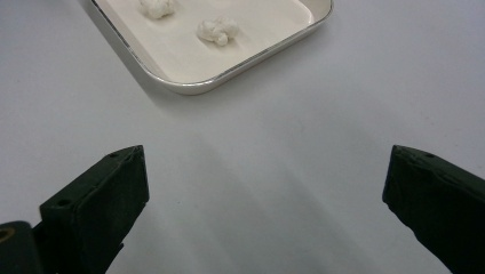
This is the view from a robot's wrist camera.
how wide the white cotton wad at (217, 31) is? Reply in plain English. About 0.025 meters across.
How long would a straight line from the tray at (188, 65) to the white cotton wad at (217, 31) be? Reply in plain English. 0.031 meters
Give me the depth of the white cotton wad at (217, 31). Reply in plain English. I'd estimate 0.166 meters.
